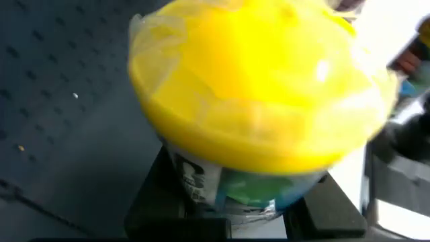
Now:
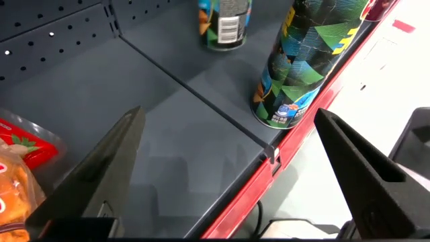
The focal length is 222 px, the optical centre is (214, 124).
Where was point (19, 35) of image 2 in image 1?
out of view
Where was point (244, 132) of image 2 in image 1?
out of view
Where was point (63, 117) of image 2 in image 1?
out of view
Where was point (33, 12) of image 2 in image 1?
out of view
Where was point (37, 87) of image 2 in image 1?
out of view
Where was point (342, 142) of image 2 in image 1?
on the gripper
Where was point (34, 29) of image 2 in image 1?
out of view
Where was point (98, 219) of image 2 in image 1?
on the gripper
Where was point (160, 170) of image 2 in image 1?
out of view
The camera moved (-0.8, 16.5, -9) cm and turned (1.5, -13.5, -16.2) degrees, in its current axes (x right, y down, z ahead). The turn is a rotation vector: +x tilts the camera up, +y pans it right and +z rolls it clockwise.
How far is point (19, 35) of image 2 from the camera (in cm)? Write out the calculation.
Same point in image 1: out of view, so can't triangulate
Estimated depth ≈ 25.5 cm
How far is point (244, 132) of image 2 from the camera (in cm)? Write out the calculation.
Same point in image 1: out of view, so can't triangulate
Estimated depth ≈ 26.9 cm
